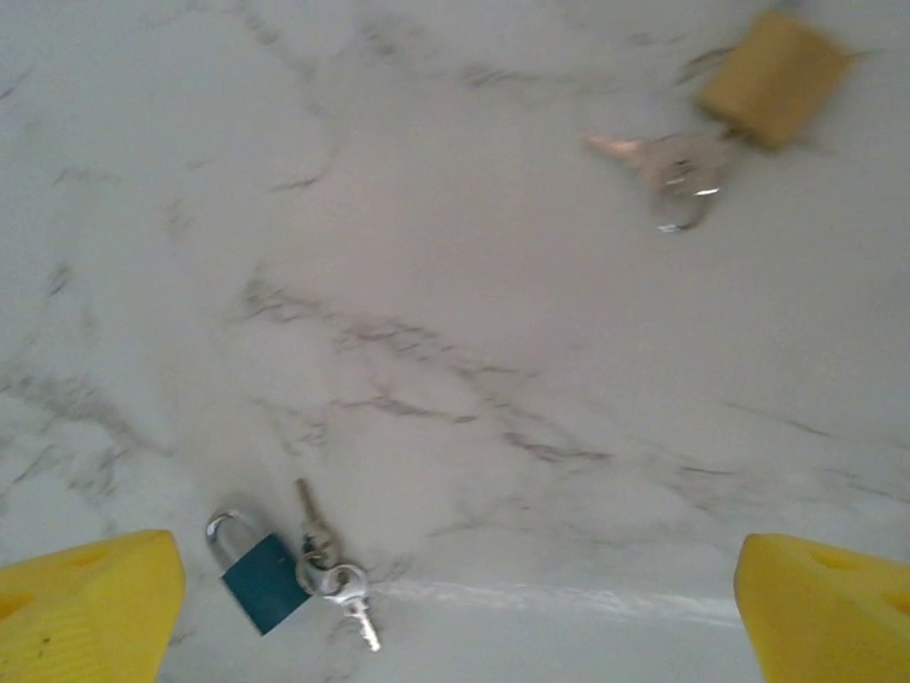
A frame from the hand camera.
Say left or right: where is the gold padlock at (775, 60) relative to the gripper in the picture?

right

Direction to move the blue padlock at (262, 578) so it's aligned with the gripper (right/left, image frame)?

right

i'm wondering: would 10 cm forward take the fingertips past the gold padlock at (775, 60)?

Yep.

